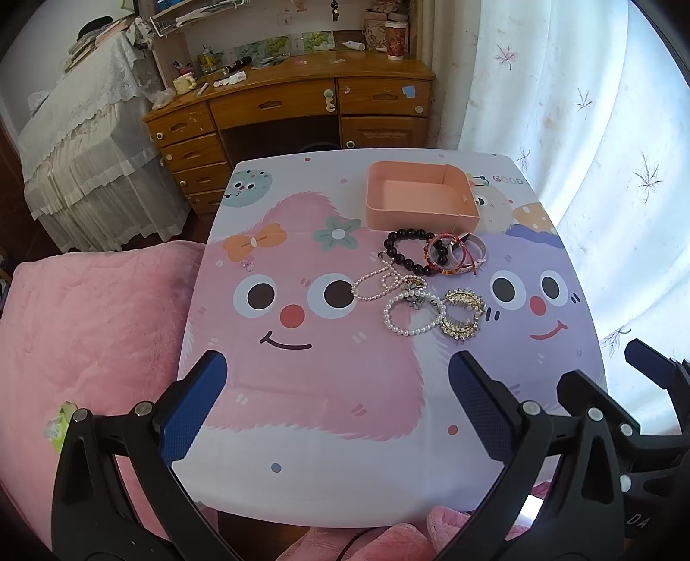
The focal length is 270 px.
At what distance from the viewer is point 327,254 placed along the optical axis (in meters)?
0.404

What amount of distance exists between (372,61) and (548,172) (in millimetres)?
810

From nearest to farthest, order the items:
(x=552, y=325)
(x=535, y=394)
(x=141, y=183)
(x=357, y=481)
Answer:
(x=357, y=481)
(x=535, y=394)
(x=552, y=325)
(x=141, y=183)

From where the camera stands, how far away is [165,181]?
1.116 m

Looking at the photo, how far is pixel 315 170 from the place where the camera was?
51.7cm

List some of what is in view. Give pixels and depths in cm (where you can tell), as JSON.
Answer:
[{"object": "small pearl chain", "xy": [375, 285]}, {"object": "white curtain", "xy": [582, 130]}, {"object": "white watch band", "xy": [477, 250]}, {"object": "gold hair comb", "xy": [462, 315], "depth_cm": 33.4}, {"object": "black bead bracelet", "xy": [408, 253]}, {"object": "empty pink box", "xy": [418, 196], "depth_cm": 45.4}]

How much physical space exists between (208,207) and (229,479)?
4.348 feet

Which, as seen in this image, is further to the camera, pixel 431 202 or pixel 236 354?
pixel 431 202

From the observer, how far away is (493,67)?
1.298ft

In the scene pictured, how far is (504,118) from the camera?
1.618ft

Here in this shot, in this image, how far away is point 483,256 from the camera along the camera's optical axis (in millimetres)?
375

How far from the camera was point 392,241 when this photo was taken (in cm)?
39.2

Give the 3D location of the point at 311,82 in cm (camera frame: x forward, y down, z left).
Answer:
(75.5, -65.7, 9.5)

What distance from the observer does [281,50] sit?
101.1 cm

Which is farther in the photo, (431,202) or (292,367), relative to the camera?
(431,202)

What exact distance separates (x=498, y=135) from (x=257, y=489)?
872 millimetres

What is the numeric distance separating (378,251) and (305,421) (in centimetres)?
26.2

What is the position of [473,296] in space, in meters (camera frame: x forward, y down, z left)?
(0.336, 0.036, -0.188)
